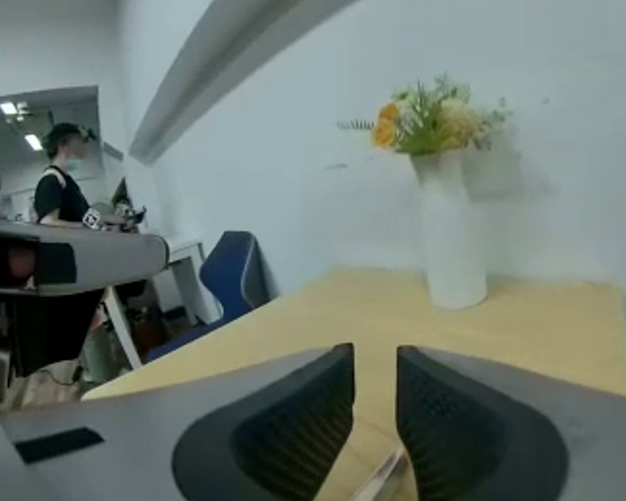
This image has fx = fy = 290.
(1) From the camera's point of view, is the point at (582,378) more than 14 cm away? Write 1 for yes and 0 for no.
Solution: 1
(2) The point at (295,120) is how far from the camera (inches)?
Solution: 29.0
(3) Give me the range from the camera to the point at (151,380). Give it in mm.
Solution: 468
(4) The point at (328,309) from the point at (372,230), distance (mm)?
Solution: 211
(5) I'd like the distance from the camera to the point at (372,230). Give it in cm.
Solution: 65.3
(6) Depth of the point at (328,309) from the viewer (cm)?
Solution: 55.9
